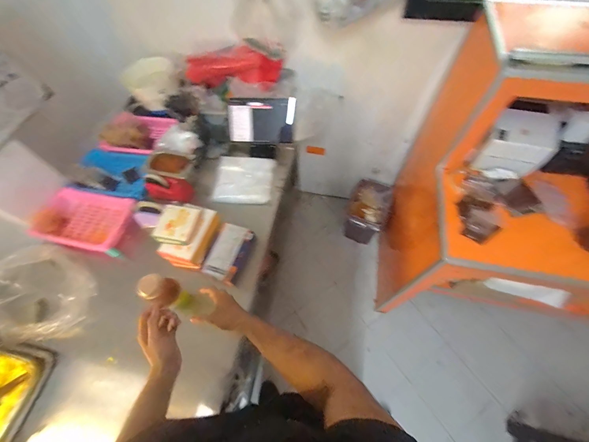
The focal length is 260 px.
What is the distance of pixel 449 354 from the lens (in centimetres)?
149.4

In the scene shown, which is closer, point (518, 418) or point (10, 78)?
point (10, 78)

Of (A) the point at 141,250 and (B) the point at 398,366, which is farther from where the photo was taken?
(B) the point at 398,366

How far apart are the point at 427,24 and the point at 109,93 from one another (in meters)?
1.194

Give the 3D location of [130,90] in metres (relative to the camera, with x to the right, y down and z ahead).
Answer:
(-0.670, -0.532, 1.056)

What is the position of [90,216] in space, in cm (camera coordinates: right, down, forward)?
(-75.7, -1.7, 96.2)

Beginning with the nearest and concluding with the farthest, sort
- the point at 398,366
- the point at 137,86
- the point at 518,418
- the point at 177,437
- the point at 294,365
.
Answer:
the point at 177,437, the point at 294,365, the point at 137,86, the point at 518,418, the point at 398,366

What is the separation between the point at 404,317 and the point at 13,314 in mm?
1842

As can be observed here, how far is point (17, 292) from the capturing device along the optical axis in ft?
2.518

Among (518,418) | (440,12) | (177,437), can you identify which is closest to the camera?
(177,437)

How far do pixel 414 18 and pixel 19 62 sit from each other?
1.237 metres

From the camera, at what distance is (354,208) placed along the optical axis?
5.301 feet

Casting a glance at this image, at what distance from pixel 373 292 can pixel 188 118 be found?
1329 mm

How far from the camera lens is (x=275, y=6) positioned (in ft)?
3.379

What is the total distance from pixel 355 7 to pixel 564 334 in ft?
6.037

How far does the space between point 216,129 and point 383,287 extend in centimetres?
133.7

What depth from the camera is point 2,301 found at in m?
0.752

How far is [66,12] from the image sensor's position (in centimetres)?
71.9

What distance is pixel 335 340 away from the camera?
1.485 m

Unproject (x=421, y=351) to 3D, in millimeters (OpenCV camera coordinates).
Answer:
(779, 801, 1589)

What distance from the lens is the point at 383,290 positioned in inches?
65.40

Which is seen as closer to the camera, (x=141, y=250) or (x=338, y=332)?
(x=141, y=250)

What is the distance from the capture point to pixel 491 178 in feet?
2.826
